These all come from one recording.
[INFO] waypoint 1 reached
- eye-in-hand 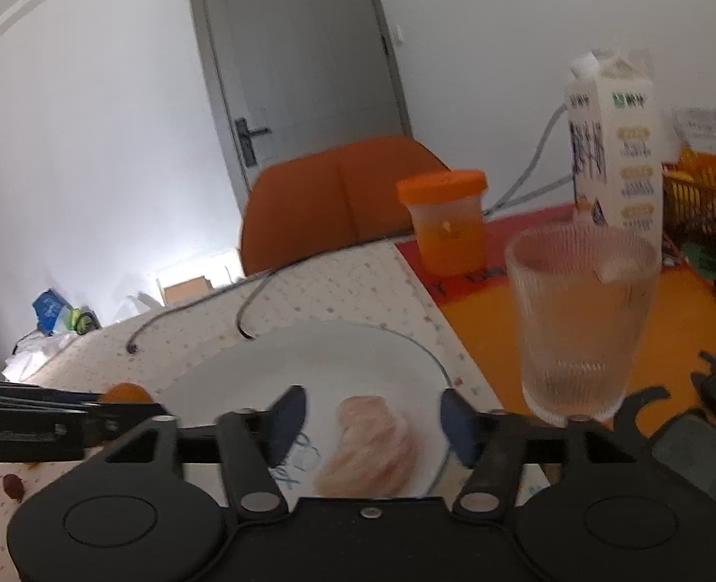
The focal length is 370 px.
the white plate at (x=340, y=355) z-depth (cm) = 26.8
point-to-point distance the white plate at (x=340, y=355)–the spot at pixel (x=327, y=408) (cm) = 4.1
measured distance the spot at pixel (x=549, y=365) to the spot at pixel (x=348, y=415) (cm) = 12.1
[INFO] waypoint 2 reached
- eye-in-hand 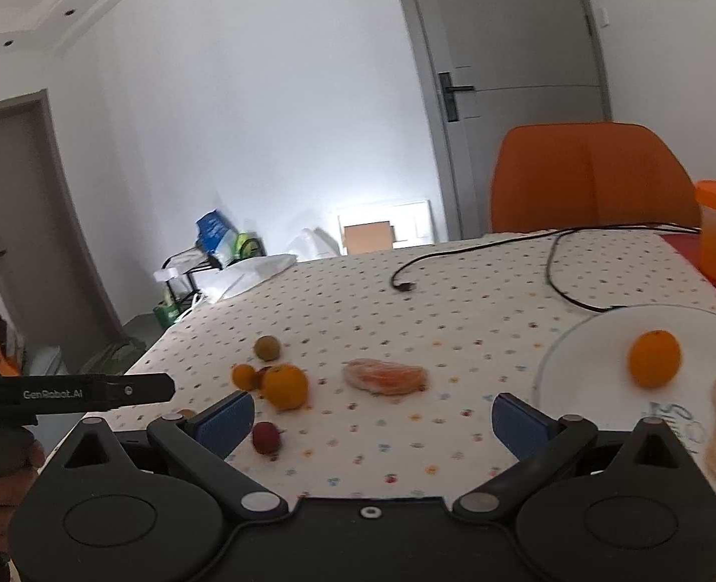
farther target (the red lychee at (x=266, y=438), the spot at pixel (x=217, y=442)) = red lychee at (x=266, y=438)
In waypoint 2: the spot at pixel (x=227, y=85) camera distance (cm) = 168.6
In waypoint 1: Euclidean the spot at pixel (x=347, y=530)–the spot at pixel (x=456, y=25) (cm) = 131.3
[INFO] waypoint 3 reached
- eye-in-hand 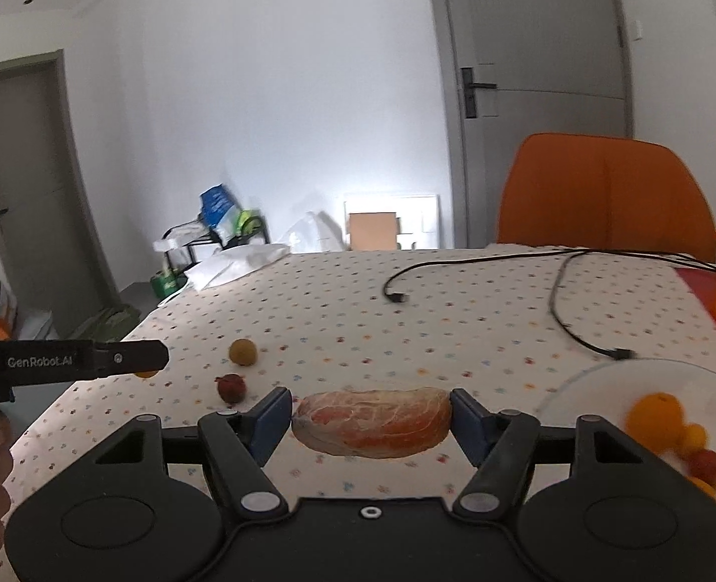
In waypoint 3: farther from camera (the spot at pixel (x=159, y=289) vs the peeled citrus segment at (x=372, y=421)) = spot at pixel (x=159, y=289)
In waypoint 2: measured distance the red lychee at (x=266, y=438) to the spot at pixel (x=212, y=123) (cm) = 199.9
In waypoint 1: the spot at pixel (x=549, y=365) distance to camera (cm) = 17.9
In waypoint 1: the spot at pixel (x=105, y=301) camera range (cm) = 171.0
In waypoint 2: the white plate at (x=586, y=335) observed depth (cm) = 23.5
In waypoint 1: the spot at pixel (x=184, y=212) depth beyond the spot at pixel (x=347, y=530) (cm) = 160.9
